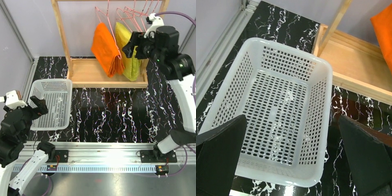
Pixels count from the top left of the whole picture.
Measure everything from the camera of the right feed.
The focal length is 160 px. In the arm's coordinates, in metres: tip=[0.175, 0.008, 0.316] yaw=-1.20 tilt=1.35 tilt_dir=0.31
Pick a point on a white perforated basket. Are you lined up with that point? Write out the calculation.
White perforated basket: pixel (279, 177)
Spot straight below the gripper: (266, 158)
Error right in the picture ≈ 0.020 m
Error up in the picture ≈ -0.046 m
Picture right, in the arm's axes = (cos(yaw), sin(yaw)) = (cos(-1.20), sin(-1.20)) = (0.362, -0.932)
Picture up, in the arm's axes = (-sin(yaw), cos(yaw)) = (0.932, 0.362)
Move = error right × picture right + error up × picture up = 0.020 × (0.362, -0.932) + (-0.046) × (0.932, 0.362) = (-0.036, -0.035) m
Target = tip + move = (0.175, 0.008) + (-0.036, -0.035) = (0.139, -0.027) m
Distance to move = √((-0.036)² + (-0.035)²) = 0.050 m
Lined up (within 0.02 m)? 0.050 ≥ 0.02, so no
